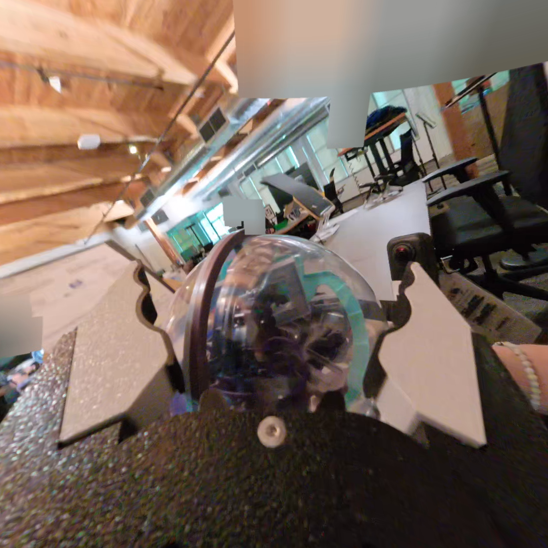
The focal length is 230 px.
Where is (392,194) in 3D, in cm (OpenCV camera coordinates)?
(84.1, -56.2, 163.1)

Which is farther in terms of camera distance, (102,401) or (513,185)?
(513,185)

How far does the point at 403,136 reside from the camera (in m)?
2.755

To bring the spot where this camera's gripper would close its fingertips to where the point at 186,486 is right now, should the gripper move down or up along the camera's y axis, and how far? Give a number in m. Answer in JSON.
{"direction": "down", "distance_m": 0.054}

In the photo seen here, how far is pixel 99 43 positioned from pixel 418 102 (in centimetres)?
523.1

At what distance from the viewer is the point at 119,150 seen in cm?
445.2

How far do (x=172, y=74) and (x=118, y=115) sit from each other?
126.0cm

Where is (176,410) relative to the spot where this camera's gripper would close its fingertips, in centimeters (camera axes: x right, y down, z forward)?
(-4.7, 8.0, -4.2)

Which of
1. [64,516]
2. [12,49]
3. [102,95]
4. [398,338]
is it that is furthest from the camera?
[102,95]

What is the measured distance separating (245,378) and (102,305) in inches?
2.90

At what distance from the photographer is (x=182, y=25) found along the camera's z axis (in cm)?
275.3

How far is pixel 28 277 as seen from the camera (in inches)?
22.39

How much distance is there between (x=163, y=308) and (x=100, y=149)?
5010mm

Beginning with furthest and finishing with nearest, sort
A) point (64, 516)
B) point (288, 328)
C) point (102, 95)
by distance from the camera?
point (102, 95) > point (288, 328) > point (64, 516)

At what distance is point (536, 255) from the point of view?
55.38 inches

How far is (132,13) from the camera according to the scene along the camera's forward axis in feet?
7.743

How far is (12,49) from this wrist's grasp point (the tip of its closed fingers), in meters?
3.122

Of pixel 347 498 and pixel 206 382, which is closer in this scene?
pixel 347 498

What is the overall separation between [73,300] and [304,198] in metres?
1.243

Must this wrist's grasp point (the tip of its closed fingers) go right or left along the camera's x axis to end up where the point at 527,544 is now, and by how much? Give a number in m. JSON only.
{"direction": "right", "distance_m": 0.043}

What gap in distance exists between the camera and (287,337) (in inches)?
5.17

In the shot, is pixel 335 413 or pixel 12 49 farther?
pixel 12 49

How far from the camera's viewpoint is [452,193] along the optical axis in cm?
85.2

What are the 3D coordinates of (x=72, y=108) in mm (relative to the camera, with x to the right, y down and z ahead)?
(-2657, -2182, 3033)

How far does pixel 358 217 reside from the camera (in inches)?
60.87

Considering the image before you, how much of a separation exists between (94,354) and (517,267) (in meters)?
2.065

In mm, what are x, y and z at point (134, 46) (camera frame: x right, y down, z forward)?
(-1516, -2477, 2505)
